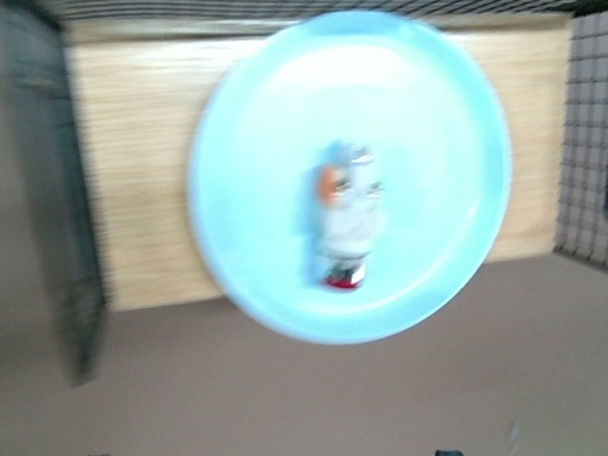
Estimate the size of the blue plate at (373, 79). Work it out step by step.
Real size ≈ 18.9 cm
Opposite edges: (349, 11), (349, 343)
Size in the image = 343 - 11 = 332 px
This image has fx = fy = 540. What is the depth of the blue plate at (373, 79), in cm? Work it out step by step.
Distance from the camera = focal length * real size / size in the image = 540 * 18.9 / 332 = 30.7 cm
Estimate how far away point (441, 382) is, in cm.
57.3
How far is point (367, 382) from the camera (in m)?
0.550
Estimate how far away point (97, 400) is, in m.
0.487
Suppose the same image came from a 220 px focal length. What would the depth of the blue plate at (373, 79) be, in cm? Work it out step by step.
Distance from the camera = focal length * real size / size in the image = 220 * 18.9 / 332 = 12.5 cm
